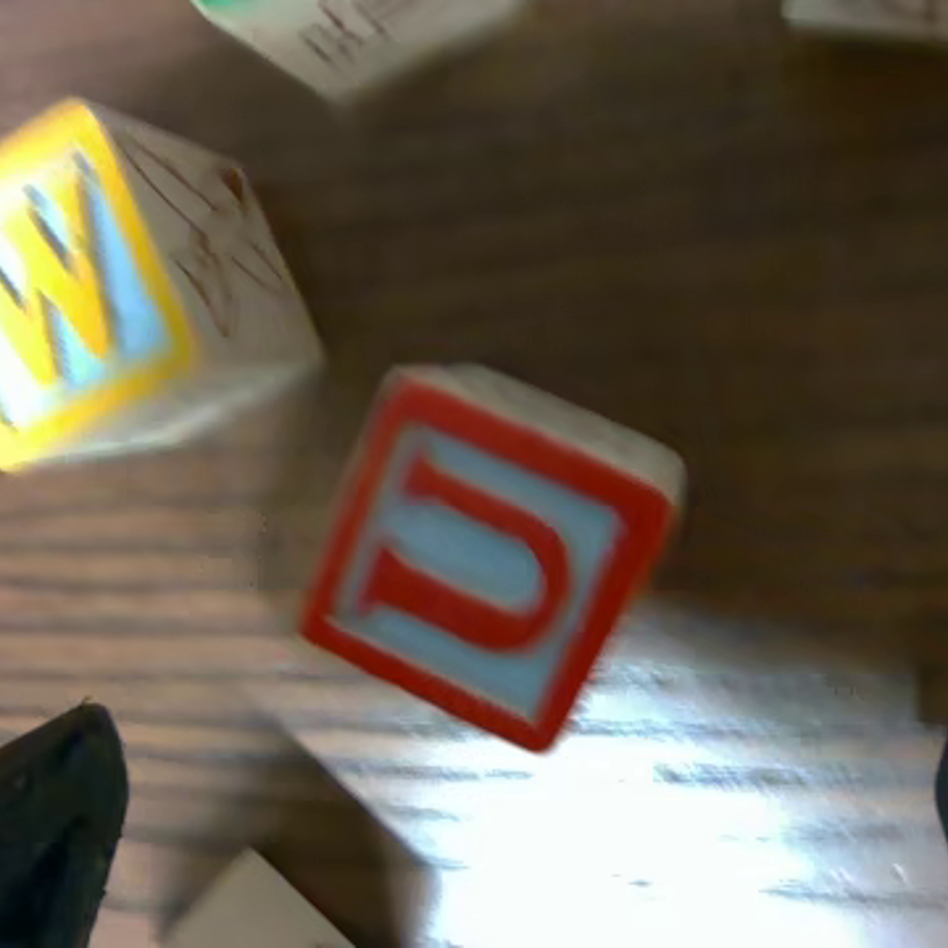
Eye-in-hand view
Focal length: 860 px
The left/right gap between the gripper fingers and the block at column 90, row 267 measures 45 mm to the left.
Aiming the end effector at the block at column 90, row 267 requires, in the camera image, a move up.
